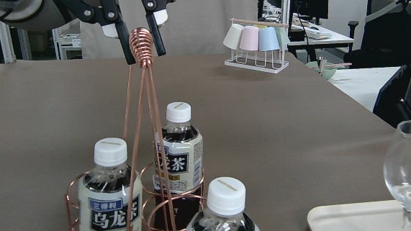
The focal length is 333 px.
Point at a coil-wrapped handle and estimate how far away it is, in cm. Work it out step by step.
Location: (140, 43)
Edges: (130, 47), (152, 47)
Size in the image = 152 - 130 = 22 px
Physical size ≈ 1.9 cm
Depth = focal length * physical size / size in the image = 333 * 1.9 / 22 = 28.8 cm
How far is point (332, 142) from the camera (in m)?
0.762
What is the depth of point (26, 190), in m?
0.596
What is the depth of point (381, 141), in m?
0.765
